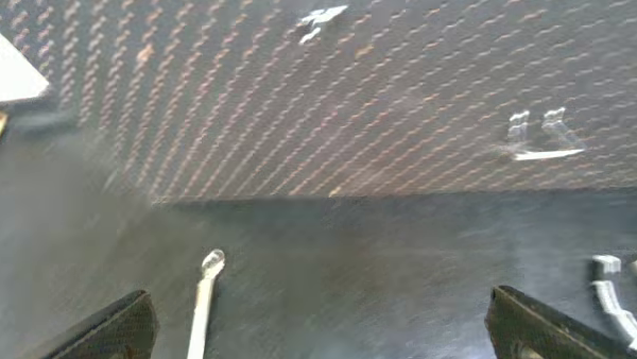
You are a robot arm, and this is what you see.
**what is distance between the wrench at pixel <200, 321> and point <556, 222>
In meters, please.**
Roughly 0.405 meters.

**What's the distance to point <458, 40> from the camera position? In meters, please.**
Maybe 0.257 meters.

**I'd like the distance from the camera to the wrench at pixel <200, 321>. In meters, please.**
Estimated at 0.387 meters.

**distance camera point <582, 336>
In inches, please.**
About 2.6 inches from the camera.

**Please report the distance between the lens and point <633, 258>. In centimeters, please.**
33.6 centimeters.

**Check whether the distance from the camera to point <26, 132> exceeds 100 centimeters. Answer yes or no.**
No

